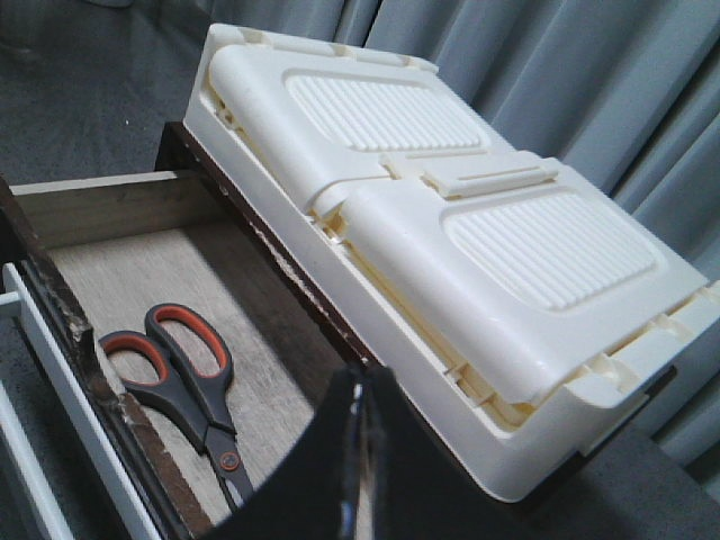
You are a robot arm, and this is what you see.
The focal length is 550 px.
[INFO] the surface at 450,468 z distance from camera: 7.6 cm
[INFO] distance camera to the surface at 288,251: 33.5 cm
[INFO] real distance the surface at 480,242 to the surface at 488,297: 4.7 cm
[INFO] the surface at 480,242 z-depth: 29.9 cm
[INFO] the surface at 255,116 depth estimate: 34.3 cm
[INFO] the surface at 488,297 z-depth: 26.1 cm
